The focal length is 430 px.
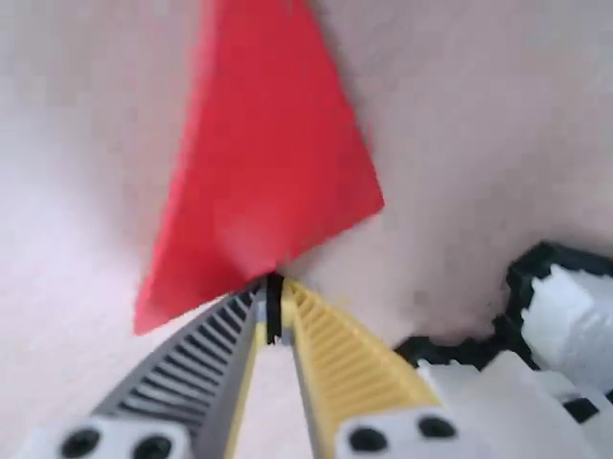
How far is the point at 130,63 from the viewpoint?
91 millimetres

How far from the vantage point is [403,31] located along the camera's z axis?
0.338ft

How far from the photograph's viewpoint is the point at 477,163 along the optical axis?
0.441 feet

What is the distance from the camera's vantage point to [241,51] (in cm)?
9.7

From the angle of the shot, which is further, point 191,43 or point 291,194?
point 291,194

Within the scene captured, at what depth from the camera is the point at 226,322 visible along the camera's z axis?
107mm

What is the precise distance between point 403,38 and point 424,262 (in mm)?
80

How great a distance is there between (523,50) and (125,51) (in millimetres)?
98

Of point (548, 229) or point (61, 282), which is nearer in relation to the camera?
point (61, 282)

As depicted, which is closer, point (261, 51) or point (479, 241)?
point (261, 51)

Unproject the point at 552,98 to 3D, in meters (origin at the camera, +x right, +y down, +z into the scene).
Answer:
(0.074, -0.037, 0.127)

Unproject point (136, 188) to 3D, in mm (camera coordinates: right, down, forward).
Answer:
(-39, -9, 108)

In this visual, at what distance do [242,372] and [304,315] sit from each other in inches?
0.86

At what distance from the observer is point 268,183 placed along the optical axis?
0.118 meters

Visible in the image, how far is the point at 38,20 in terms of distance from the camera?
0.082 m

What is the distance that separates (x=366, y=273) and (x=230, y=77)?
8.2 cm

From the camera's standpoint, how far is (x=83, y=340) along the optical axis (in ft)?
0.431
